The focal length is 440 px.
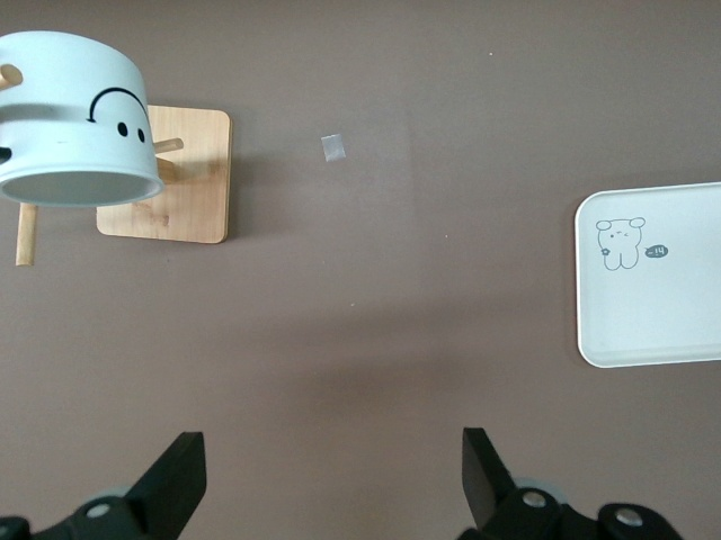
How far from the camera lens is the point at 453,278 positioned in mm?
543

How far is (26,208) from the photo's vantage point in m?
0.306

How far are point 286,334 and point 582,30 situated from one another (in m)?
0.511

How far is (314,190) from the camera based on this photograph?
0.535m

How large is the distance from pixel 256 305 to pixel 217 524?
30.7 cm

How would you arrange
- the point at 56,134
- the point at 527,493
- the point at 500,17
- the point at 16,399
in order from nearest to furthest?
the point at 527,493, the point at 56,134, the point at 500,17, the point at 16,399

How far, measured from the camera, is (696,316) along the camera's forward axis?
54.0cm

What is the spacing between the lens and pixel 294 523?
0.582 meters

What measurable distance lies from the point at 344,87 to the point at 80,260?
39.5 cm

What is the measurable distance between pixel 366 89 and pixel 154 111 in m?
0.254

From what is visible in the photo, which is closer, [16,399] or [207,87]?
[207,87]

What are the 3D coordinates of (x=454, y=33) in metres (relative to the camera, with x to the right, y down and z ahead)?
(0.107, -0.286, 0.512)

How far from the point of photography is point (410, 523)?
57.8 cm

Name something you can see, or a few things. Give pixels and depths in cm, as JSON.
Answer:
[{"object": "cup", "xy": [68, 125], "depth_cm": 25.0}, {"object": "small pale scrap", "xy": [334, 146], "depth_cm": 52.9}]

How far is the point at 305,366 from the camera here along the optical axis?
0.558 meters

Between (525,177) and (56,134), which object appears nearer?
(56,134)

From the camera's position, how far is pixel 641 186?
0.526 m

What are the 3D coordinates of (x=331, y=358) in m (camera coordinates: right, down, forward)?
(-0.041, 0.106, 0.556)
